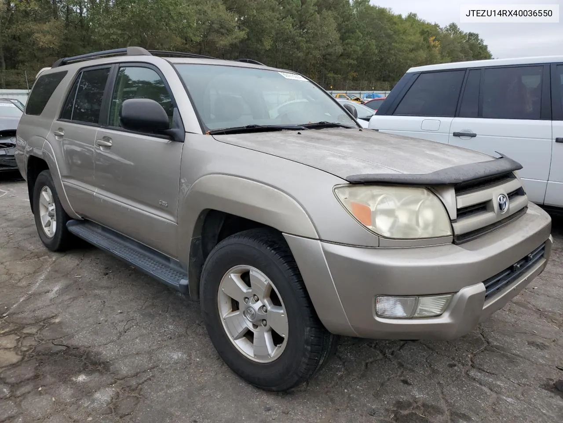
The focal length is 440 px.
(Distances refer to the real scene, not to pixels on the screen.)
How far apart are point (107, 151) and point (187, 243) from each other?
1135 mm

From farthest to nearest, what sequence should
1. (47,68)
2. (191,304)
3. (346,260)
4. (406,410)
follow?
1. (47,68)
2. (191,304)
3. (406,410)
4. (346,260)

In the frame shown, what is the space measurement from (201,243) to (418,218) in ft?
4.13

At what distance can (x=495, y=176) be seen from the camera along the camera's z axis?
2.27m

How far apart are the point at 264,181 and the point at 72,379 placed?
1515mm

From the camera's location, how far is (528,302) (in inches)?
131

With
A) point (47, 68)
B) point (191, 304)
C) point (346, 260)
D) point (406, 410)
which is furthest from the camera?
point (47, 68)

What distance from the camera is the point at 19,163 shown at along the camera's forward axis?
4645 millimetres

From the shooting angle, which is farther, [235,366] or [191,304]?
[191,304]

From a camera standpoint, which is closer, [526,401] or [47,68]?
[526,401]

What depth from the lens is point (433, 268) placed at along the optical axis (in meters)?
1.80

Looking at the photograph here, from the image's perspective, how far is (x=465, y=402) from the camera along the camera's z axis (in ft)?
7.25

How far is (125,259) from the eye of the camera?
307 centimetres

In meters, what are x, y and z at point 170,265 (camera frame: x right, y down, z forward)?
(-0.72, 0.35, 2.87)

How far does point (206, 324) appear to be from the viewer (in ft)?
8.18

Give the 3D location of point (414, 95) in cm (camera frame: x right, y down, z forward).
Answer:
(164, -142, 543)

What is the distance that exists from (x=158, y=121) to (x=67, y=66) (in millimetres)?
2226

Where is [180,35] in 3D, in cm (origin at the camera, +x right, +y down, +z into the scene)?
(-759, -1313, 3309)

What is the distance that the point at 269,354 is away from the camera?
2.21 metres

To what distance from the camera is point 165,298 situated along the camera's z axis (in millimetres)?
3406

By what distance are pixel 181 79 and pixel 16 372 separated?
197cm

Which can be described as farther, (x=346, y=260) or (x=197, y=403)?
(x=197, y=403)

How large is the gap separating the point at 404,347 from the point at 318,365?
868 millimetres
